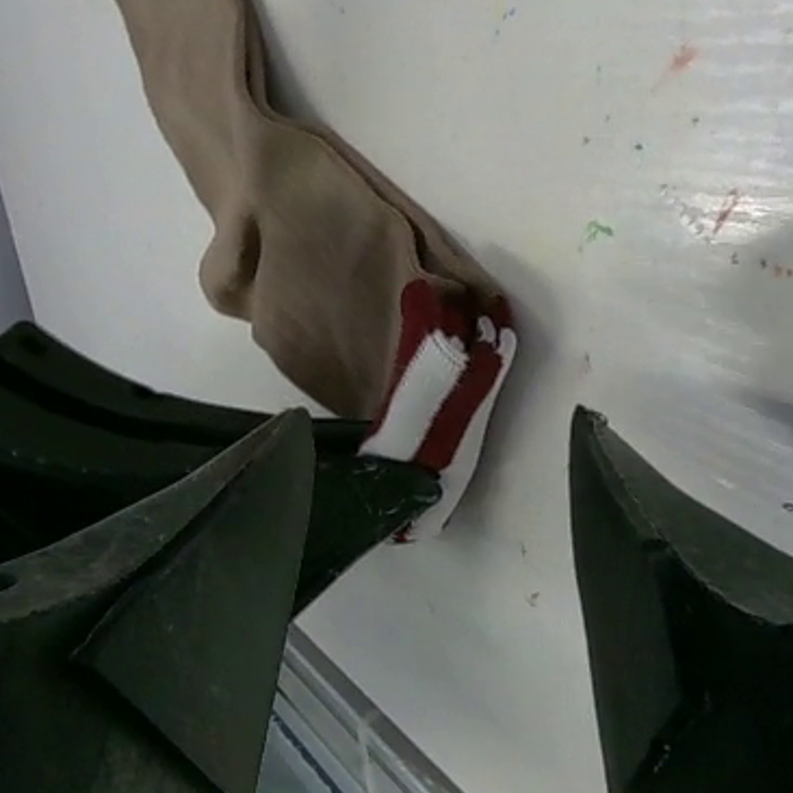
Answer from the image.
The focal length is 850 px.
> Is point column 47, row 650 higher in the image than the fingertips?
No.
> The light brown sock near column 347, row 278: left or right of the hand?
The answer is left.
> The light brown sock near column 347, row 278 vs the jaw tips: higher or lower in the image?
The light brown sock near column 347, row 278 is higher in the image.
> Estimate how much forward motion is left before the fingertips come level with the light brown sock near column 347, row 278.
The light brown sock near column 347, row 278: 8.9 cm.
